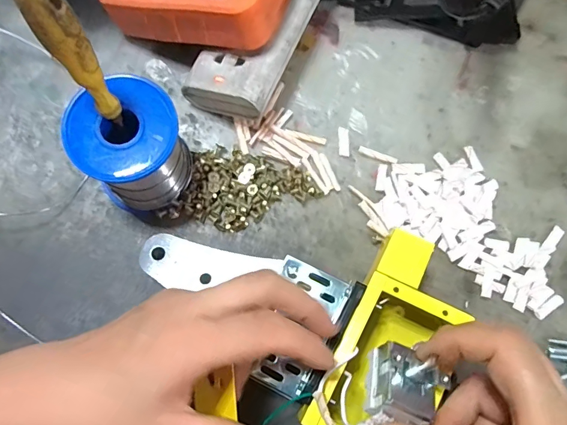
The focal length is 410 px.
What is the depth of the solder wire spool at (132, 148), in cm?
26.1
